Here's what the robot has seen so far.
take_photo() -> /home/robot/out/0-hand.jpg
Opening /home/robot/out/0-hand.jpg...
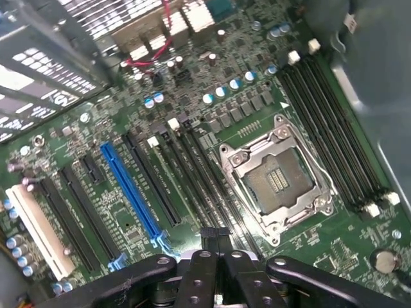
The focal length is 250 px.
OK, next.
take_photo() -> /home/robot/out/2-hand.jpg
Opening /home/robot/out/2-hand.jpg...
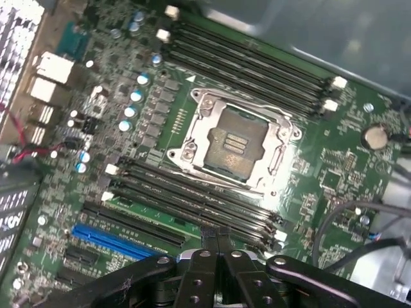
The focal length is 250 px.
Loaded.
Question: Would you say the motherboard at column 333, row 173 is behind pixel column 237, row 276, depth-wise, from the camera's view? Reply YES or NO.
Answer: YES.

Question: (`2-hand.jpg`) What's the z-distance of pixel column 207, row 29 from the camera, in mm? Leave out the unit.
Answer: 213

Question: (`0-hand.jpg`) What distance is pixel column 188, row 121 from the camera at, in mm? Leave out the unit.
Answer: 208

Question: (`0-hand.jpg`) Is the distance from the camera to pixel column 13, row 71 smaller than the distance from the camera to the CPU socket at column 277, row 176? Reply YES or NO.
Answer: YES.

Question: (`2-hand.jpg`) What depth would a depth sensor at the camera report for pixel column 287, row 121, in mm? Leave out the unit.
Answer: 219

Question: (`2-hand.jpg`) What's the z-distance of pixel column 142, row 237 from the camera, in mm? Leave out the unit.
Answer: 219

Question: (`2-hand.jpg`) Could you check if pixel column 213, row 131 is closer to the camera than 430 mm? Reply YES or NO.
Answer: YES.

